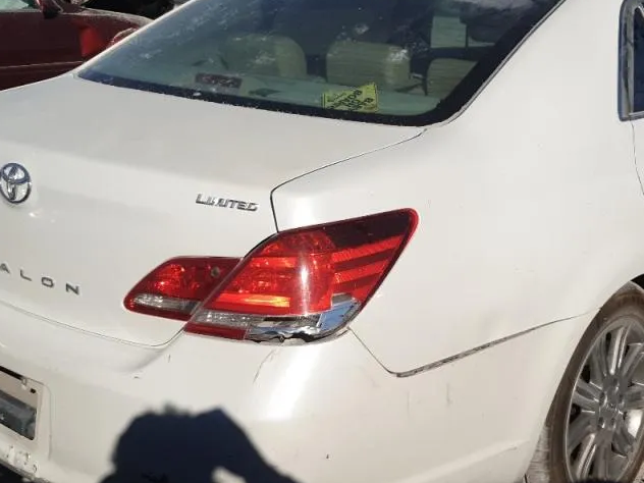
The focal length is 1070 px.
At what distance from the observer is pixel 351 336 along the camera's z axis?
7.48 ft

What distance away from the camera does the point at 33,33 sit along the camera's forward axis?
8.51 metres

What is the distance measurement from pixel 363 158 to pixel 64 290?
0.77 meters

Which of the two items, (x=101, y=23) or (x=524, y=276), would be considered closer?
(x=524, y=276)

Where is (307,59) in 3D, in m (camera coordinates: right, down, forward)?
(-0.04, -0.53, 3.17)

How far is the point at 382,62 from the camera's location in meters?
3.04

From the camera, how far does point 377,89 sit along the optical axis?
9.58 feet

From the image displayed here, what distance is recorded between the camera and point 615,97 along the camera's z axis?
2.96m

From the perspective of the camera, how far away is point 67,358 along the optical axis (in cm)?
249

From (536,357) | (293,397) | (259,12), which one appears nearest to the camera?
(293,397)

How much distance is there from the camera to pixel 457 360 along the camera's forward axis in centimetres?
245

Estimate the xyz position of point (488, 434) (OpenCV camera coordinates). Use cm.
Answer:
(41, 48, 259)

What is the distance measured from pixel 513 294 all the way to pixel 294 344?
23.6 inches

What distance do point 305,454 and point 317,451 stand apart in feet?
0.09

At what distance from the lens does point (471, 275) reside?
8.07 feet

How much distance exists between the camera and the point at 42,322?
2.60 metres

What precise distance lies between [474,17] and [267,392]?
140cm

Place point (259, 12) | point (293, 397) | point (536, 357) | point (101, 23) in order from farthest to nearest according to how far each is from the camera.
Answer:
point (101, 23)
point (259, 12)
point (536, 357)
point (293, 397)

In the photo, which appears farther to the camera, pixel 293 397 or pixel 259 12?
pixel 259 12

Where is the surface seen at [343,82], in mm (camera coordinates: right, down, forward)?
(63, -444, 3006)

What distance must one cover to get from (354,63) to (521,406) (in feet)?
3.60

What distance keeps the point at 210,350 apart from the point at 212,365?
34 mm
